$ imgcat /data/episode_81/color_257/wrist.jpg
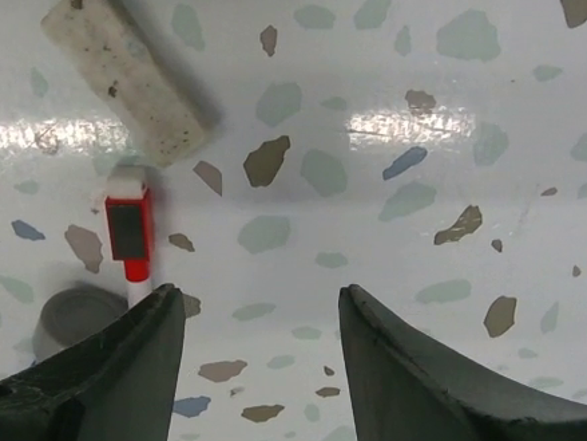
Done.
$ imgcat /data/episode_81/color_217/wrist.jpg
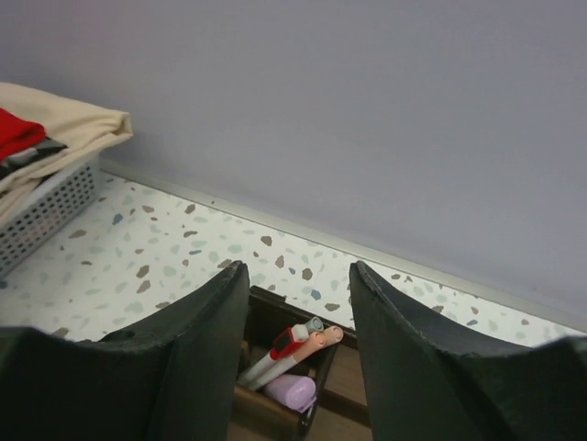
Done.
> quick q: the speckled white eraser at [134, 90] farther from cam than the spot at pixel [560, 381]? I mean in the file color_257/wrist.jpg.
No
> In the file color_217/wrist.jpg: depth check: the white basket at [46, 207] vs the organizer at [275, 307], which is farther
The white basket
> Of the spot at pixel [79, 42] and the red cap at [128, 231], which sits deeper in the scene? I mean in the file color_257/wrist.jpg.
The red cap at [128, 231]
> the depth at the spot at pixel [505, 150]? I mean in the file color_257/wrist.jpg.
179 millimetres
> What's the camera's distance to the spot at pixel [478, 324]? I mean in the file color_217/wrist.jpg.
466 millimetres
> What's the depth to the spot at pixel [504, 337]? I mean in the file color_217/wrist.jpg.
458 millimetres
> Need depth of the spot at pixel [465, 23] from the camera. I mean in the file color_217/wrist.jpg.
300 millimetres
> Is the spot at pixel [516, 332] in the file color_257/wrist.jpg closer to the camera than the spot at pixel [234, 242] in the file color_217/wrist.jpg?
Yes
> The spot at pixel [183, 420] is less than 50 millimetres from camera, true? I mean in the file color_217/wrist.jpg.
No
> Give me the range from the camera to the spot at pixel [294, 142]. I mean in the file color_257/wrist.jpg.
174 millimetres
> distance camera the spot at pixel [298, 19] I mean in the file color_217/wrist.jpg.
342 millimetres
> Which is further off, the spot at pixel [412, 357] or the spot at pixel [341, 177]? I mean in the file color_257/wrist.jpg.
The spot at pixel [341, 177]
